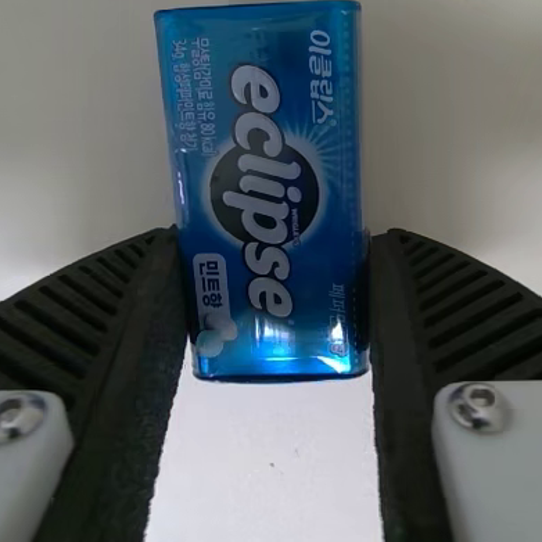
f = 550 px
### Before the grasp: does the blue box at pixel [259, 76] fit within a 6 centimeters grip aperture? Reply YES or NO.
YES

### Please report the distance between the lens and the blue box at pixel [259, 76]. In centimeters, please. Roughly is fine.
It's 10 centimeters away.

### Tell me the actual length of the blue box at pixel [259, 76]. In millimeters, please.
Approximately 71 millimeters.

